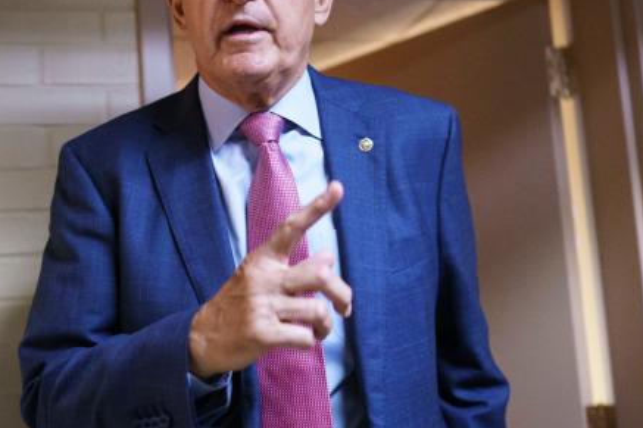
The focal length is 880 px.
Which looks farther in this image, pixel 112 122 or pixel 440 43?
pixel 440 43

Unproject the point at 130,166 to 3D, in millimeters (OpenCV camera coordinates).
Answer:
(-314, -77, 1417)

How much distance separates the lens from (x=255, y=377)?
4.25ft

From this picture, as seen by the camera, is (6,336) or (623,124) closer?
(6,336)

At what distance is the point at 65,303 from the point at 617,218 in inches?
61.1

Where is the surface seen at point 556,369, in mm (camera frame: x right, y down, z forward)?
(639, 427, 2441)

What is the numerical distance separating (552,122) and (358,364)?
132cm

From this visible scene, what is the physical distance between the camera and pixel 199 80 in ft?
4.95

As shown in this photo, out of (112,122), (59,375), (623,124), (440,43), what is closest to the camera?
(59,375)

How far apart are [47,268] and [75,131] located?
0.57m

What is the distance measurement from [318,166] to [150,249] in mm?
317

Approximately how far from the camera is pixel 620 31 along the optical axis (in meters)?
2.35

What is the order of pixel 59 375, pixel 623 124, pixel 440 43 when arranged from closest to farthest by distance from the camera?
1. pixel 59 375
2. pixel 623 124
3. pixel 440 43

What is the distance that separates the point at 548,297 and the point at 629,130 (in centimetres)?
50

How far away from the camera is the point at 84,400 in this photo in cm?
120

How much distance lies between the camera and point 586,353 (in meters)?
2.42

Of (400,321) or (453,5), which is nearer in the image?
(400,321)

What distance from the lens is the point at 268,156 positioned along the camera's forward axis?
4.50 feet

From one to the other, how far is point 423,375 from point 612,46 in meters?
1.29

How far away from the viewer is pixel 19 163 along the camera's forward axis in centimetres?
185

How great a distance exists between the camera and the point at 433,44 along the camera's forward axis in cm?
291

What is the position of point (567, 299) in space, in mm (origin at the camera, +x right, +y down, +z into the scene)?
(657, 231, 2410)

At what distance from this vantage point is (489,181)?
2.65 metres
